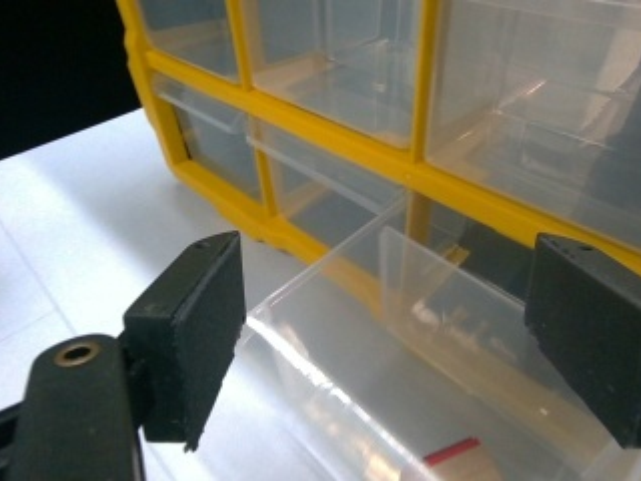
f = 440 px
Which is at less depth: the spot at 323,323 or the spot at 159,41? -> The spot at 323,323.
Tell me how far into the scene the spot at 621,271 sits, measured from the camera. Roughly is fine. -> Roughly 80 mm.
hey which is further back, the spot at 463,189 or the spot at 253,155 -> The spot at 253,155.
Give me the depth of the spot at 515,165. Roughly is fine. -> Roughly 157 mm.
